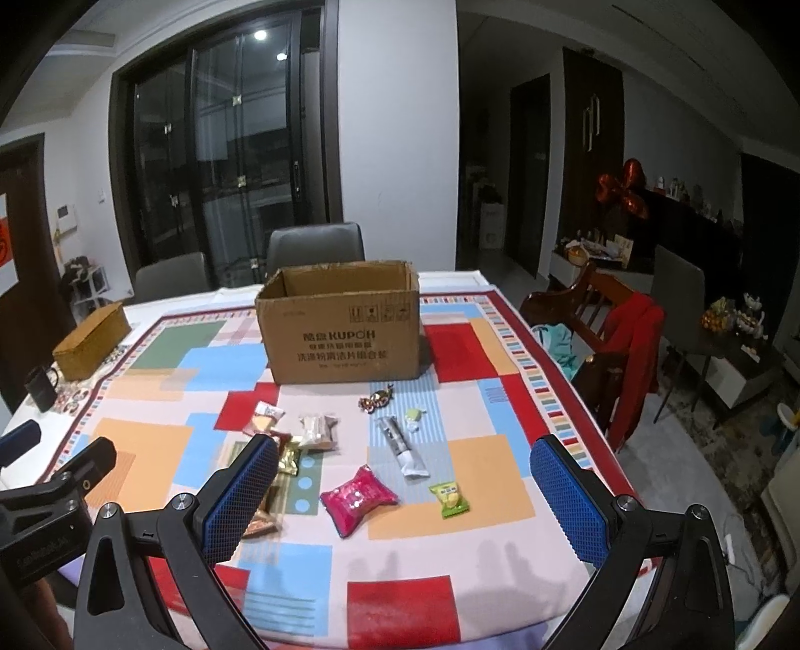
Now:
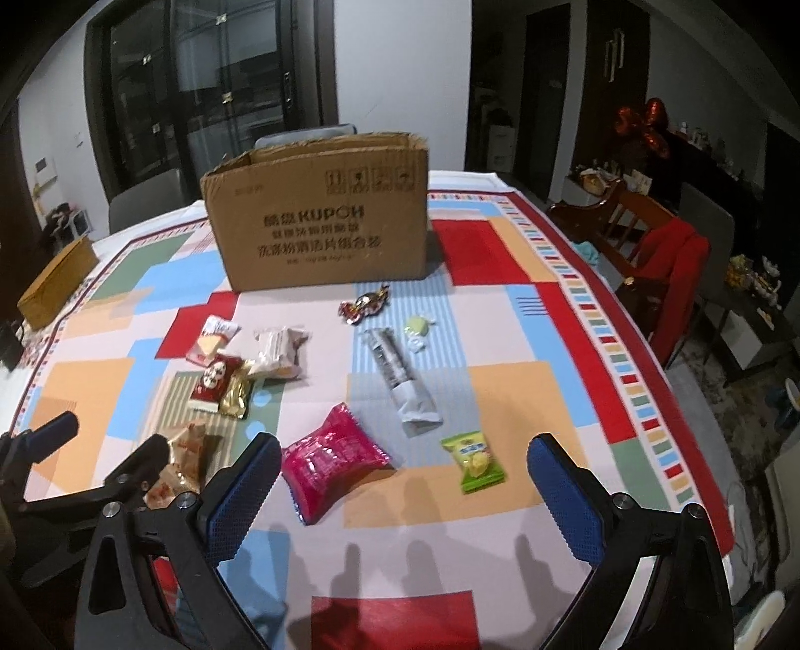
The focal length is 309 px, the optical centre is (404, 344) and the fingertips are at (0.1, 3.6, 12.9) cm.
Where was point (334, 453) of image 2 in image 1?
[362, 493]
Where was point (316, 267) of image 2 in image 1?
[340, 370]
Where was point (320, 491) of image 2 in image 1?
[353, 517]
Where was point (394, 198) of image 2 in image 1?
[396, 325]
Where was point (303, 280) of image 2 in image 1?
[330, 378]
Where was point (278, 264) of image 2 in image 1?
[312, 367]
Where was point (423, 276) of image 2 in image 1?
[417, 376]
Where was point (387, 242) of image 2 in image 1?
[391, 354]
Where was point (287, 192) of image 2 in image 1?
[321, 318]
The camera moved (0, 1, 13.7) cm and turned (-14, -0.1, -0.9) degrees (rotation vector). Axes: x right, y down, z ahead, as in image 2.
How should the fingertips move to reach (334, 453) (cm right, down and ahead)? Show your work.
Same point in image 1: (362, 493)
Lens distortion: too large to triangulate
Depth ≈ 18.3 cm
Right of the camera ≈ -4.4 cm
Down from the camera ≈ 6.9 cm
From the fingertips = (right, down, depth) - fingertips = (-4.4, 6.9, 18.3) - (0.1, 3.6, 12.9) = (-4.5, 3.3, 5.4) cm
Would the fingertips close on that exact spot? no
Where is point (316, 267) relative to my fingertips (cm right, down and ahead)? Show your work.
Same point in image 1: (340, 370)
Lens distortion: too large to triangulate
Depth ≈ 31.8 cm
Right of the camera ≈ -9.6 cm
Down from the camera ≈ -8.4 cm
From the fingertips = (right, down, depth) - fingertips = (-9.6, -8.4, 31.8) - (0.1, 3.6, 12.9) = (-9.7, -12.0, 18.9) cm
Would the fingertips close on that exact spot? no
